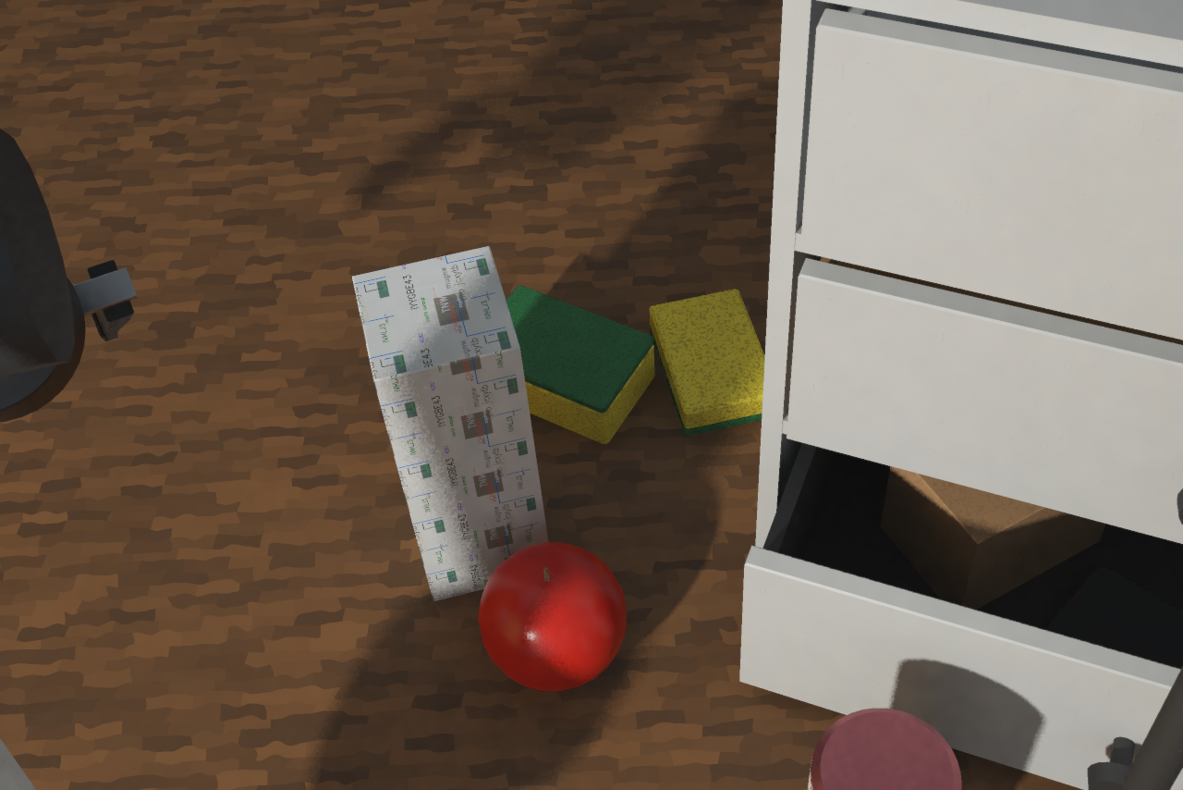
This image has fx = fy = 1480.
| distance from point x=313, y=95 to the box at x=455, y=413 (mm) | 507 |
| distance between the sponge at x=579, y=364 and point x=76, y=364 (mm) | 336 |
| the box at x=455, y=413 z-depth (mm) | 740 |
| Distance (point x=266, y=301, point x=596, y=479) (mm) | 279 |
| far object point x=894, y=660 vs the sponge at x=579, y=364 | sponge at x=579, y=364 |
